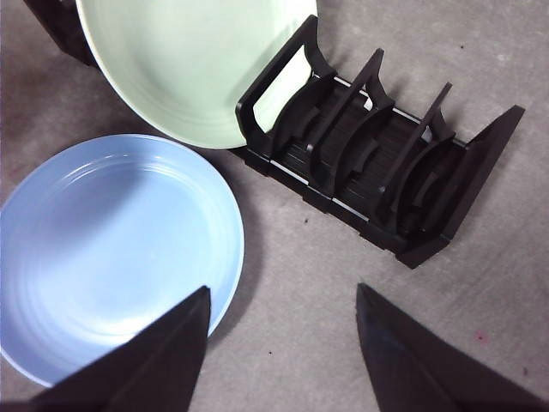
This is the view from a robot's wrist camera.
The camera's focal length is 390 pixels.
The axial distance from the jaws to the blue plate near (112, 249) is 17.6 cm.
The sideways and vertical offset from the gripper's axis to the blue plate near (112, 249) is 13.7 cm left and 7.5 cm down.
